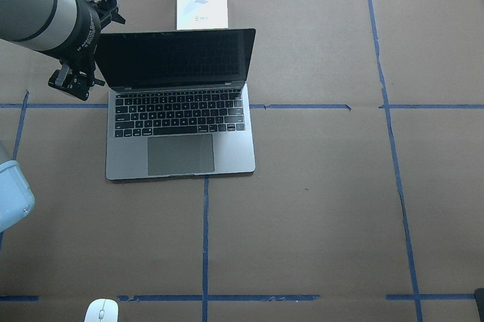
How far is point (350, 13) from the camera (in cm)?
98.9
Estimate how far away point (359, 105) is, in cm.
89.9
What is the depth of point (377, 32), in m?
0.973
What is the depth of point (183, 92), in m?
0.897
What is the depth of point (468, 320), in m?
0.748
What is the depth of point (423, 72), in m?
0.933
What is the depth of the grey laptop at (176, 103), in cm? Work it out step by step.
Physical size ≈ 30.3 cm
Edges: (106, 105), (245, 101)
Apparent size = √((245 - 106)² + (105 - 101)²) = 139 px
Focal length ≈ 410 px
Depth = focal length × physical size / apparent size = 410 × 30.3 / 139 = 89.4 cm
